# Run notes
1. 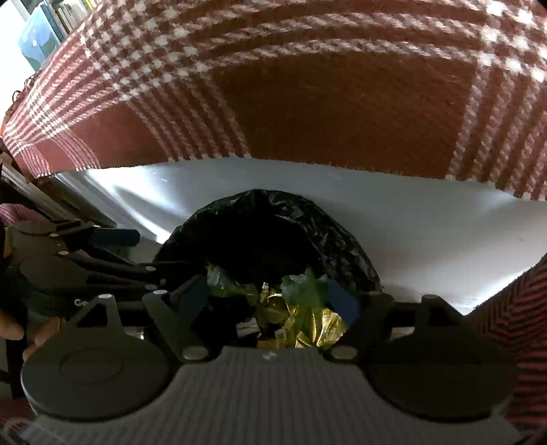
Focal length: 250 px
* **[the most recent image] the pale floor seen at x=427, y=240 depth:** 24.8 cm
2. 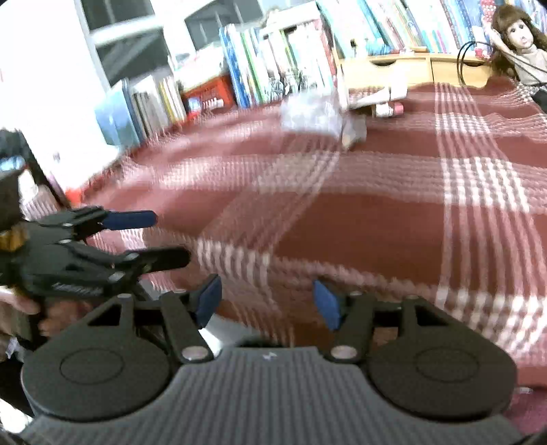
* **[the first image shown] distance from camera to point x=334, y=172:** 22.3 cm
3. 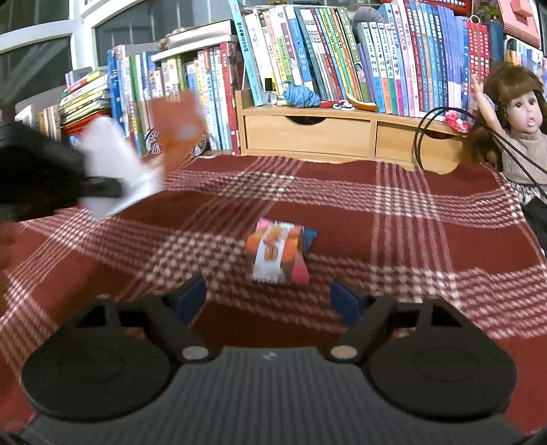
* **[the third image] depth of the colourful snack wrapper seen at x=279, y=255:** 18.6 cm
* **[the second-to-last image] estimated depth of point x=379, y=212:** 18.8 cm
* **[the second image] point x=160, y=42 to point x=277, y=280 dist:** 125.0 cm
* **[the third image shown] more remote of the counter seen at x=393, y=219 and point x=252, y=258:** the counter seen at x=393, y=219
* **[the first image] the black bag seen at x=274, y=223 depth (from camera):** 30.8 cm
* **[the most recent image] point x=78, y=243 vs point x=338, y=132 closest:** point x=78, y=243
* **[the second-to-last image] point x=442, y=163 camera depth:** 21.1 cm
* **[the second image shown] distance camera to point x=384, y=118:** 34.3 cm
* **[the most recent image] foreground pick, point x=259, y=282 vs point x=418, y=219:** point x=259, y=282
